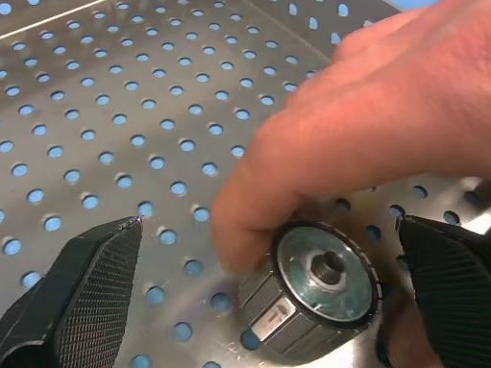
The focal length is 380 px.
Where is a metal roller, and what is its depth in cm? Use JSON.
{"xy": [311, 298], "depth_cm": 10.7}
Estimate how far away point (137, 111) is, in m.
0.187
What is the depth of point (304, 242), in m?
0.116
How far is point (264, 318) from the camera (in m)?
0.115
